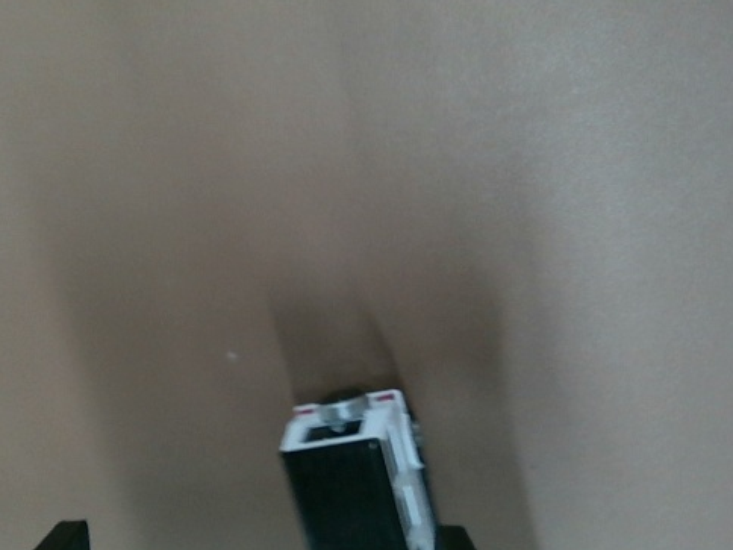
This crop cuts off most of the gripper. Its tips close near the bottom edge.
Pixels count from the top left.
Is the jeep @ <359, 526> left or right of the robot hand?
Right.

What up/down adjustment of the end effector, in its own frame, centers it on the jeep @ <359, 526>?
Down: 0.024 m.

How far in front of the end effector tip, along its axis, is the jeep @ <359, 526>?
Approximately 0.059 m.

